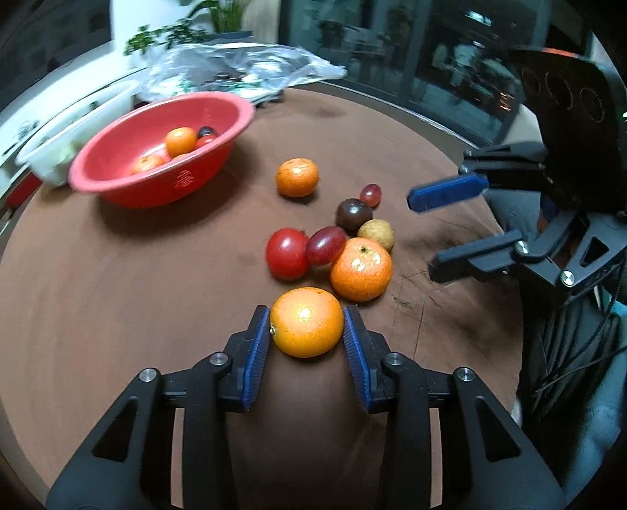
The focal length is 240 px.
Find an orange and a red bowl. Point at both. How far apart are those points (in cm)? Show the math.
Orange: at (307, 321), depth ≈ 10.9 cm
Red bowl: at (220, 156), depth ≈ 18.6 cm
Offset in the image plane ≈ 13.5 cm
Depth offset = 18.6 - 10.9 = 7.7 cm
Distance = √(offset in the image plane² + depth offset²) = √(13.5² + 7.7²) = 15.5 cm
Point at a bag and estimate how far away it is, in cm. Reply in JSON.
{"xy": [234, 70], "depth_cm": 34.8}
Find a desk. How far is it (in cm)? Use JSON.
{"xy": [137, 297], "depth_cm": 13.8}
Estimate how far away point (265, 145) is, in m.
0.26
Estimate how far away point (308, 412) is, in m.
0.11
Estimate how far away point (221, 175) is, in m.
0.22
